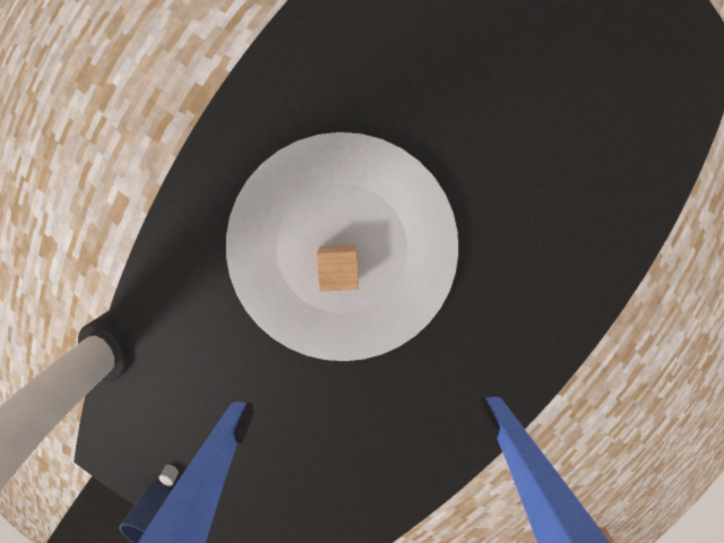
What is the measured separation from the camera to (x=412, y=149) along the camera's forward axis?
1.205 feet

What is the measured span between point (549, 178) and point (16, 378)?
8.490 feet

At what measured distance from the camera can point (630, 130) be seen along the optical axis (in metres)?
0.360

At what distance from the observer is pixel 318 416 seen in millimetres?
449

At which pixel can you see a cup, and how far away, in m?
(144, 511), 0.414 m

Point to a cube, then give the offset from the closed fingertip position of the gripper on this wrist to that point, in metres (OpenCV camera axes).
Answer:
(337, 267), offset (-0.025, -0.053, 0.232)

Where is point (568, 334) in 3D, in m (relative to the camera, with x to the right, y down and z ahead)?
(0.284, 0.087, 0.430)

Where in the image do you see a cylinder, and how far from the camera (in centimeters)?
(169, 475), 45.3 centimeters

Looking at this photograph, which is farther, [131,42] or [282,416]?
[131,42]

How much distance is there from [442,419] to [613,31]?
598mm

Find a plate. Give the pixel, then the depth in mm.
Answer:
[335, 212], 378 mm

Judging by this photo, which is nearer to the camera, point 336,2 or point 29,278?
point 336,2

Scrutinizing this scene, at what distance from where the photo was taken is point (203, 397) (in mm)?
440

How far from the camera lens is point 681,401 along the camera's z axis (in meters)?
1.504

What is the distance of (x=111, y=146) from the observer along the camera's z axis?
1084 millimetres

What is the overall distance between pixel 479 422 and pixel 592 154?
397 mm

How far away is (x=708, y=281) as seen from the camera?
4.261 ft

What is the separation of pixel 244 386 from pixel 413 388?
0.220 m

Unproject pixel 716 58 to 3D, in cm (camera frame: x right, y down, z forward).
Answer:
(61.9, -37.9, 31.7)

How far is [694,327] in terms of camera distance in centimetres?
136.7
